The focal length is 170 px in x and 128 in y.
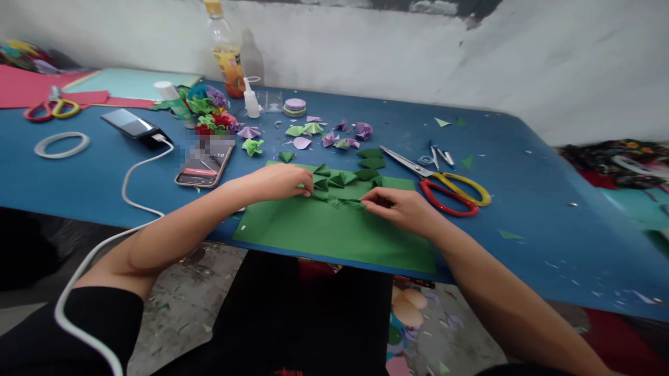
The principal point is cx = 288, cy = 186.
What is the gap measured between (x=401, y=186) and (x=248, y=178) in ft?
0.947

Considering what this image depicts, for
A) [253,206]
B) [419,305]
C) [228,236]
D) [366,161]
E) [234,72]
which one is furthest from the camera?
[419,305]

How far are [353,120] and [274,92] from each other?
26.5 centimetres

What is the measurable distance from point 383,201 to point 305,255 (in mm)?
164

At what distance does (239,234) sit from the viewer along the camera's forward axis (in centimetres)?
25.7

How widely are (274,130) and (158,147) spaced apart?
0.253 meters

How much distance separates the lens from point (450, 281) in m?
0.227

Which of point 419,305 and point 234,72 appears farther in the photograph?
point 419,305

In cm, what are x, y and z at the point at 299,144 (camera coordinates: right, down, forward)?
(2.4, -12.5, 36.9)

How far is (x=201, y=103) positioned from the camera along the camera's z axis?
0.351 metres

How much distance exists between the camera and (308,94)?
49.6cm

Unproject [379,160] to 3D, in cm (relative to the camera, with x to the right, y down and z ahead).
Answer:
(18.7, -7.2, 34.3)

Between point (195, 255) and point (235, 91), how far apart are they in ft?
3.556

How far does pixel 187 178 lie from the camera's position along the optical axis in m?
0.307

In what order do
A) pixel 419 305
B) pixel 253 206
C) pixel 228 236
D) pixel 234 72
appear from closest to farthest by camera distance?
pixel 228 236
pixel 253 206
pixel 234 72
pixel 419 305

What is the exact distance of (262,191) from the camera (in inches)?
8.24

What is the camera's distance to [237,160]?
1.137 ft

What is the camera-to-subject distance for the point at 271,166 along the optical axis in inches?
9.43

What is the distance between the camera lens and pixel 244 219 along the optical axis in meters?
0.273

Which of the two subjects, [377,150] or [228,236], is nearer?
[228,236]

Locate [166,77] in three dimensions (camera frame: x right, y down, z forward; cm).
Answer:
(-39.7, -46.6, 53.5)

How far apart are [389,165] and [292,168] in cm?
23.3

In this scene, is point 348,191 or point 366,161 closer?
point 348,191
